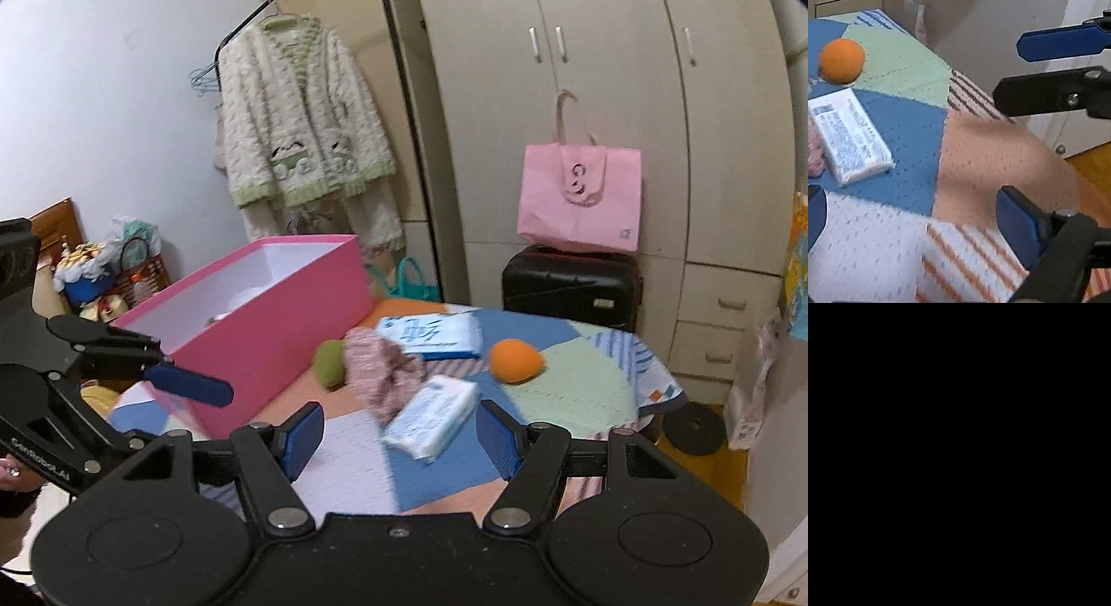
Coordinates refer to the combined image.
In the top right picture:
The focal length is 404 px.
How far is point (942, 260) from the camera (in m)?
0.241
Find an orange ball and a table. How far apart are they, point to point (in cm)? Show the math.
Orange ball: at (841, 59), depth ≈ 35.9 cm
Table: at (903, 137), depth ≈ 32.6 cm
Offset in the image plane ≈ 8.7 cm
Depth offset = 35.9 - 32.6 = 3.3 cm
Straight-line distance = √(offset in the image plane² + depth offset²) = √(8.7² + 3.3²) = 9.3 cm
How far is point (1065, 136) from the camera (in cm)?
112.1
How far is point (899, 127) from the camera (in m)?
0.335
